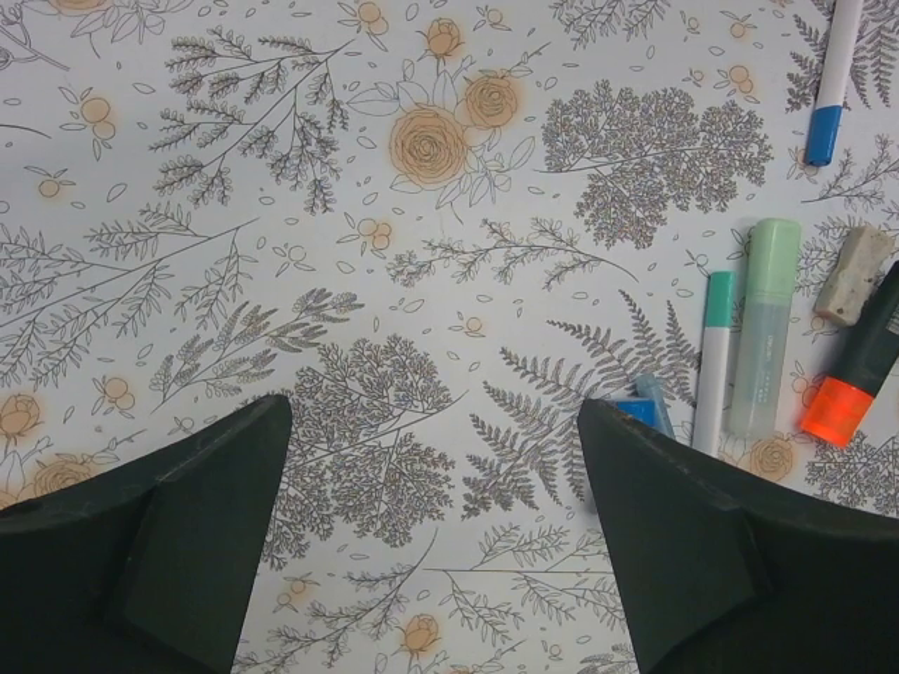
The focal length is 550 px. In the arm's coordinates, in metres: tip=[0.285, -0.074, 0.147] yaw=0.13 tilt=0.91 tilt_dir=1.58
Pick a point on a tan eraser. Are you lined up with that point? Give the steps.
Tan eraser: at (865, 249)
Where the gripper would land, going straight down: (395, 383)
Error right in the image ≈ 0.257 m
Error up in the image ≈ 0.074 m
Image right, in the arm's axes = (cos(yaw), sin(yaw)) = (cos(0.13), sin(0.13)) = (0.992, 0.130)
Image up, in the arm's axes = (-sin(yaw), cos(yaw)) = (-0.130, 0.992)
Move = error right × image right + error up × image up = 0.257 × (0.992, 0.130) + 0.074 × (-0.130, 0.992) = (0.245, 0.107) m
Goal = tip + move = (0.285, -0.074) + (0.245, 0.107) = (0.530, 0.033) m
Length of the move = √(0.245² + 0.107²) = 0.267 m
Lined up (within 0.02 m)? 0.267 ≥ 0.02, so no
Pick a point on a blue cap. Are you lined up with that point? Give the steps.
Blue cap: at (825, 118)
Where the gripper would land, going straight down: (395, 383)
Error right in the image ≈ 0.233 m
Error up in the image ≈ 0.146 m
Image right, in the arm's axes = (cos(yaw), sin(yaw)) = (cos(0.13), sin(0.13)) = (0.992, 0.130)
Image up, in the arm's axes = (-sin(yaw), cos(yaw)) = (-0.130, 0.992)
Move = error right × image right + error up × image up = 0.233 × (0.992, 0.130) + 0.146 × (-0.130, 0.992) = (0.212, 0.175) m
Goal = tip + move = (0.285, -0.074) + (0.212, 0.175) = (0.497, 0.101) m
Length of the move = √(0.212² + 0.175²) = 0.275 m
Lined up (within 0.02 m)? 0.275 ≥ 0.02, so no
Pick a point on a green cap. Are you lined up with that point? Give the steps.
Green cap: at (776, 238)
Where the gripper would land, going straight down: (395, 383)
Error right in the image ≈ 0.196 m
Error up in the image ≈ 0.077 m
Image right, in the arm's axes = (cos(yaw), sin(yaw)) = (cos(0.13), sin(0.13)) = (0.992, 0.130)
Image up, in the arm's axes = (-sin(yaw), cos(yaw)) = (-0.130, 0.992)
Move = error right × image right + error up × image up = 0.196 × (0.992, 0.130) + 0.077 × (-0.130, 0.992) = (0.184, 0.102) m
Goal = tip + move = (0.285, -0.074) + (0.184, 0.102) = (0.469, 0.028) m
Length of the move = √(0.184² + 0.102²) = 0.210 m
Lined up (within 0.02 m)? 0.210 ≥ 0.02, so no
